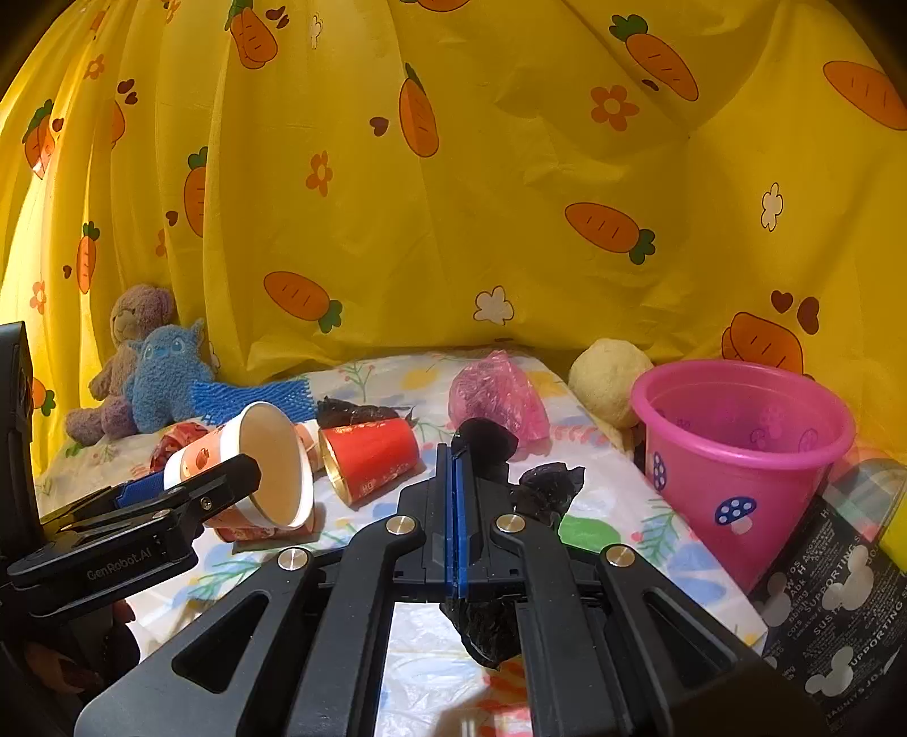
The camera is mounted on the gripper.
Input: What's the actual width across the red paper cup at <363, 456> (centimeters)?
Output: 6.3
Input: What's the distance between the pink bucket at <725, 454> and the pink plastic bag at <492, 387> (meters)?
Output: 0.220
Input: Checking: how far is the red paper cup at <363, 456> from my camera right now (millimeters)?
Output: 299
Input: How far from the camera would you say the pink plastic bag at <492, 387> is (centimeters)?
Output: 33.9
